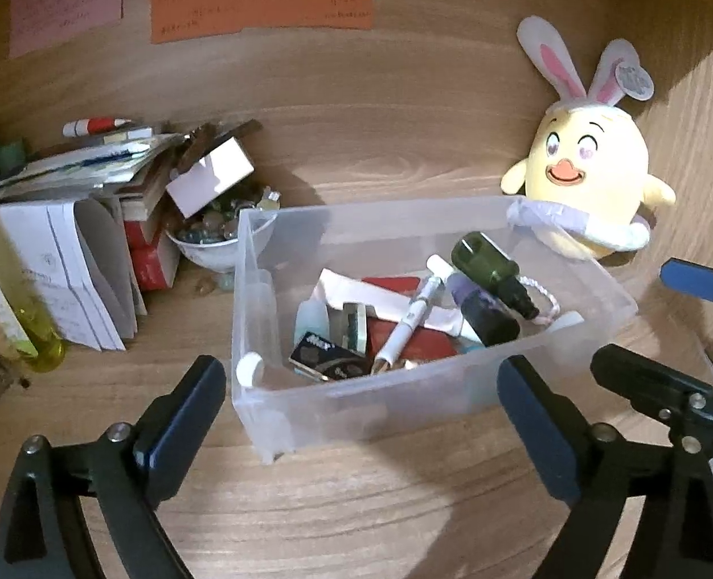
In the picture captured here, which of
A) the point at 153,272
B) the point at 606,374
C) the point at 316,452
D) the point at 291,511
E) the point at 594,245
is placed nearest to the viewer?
the point at 606,374

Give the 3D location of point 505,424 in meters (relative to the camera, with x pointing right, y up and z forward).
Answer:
(0.100, -0.093, 0.210)

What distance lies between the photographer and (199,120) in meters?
0.286

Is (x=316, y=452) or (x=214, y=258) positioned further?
(x=214, y=258)

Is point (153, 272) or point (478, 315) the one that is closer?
point (478, 315)

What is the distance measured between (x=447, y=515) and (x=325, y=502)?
0.230ft

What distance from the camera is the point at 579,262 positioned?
241 mm

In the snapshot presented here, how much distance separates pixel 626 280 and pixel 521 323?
19.5 cm

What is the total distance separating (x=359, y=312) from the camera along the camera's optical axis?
0.805ft

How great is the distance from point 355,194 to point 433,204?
123 mm

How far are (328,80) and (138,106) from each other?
19.2cm

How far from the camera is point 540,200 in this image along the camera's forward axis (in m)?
0.330

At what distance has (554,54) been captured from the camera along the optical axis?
27.4 cm

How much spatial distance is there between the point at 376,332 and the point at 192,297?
16.9 cm

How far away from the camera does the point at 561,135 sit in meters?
0.294

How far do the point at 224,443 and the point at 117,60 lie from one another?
34.4 centimetres

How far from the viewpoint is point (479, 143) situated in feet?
1.218

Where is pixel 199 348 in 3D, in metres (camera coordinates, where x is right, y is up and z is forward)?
(-0.121, -0.048, 0.250)

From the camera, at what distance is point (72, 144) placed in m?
0.243

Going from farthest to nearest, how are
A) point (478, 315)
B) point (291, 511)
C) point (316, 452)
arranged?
1. point (478, 315)
2. point (316, 452)
3. point (291, 511)

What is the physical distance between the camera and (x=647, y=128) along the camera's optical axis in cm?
27.4

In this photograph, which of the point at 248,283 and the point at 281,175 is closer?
the point at 248,283

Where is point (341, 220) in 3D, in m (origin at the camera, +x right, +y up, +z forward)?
(-0.012, 0.055, 0.272)
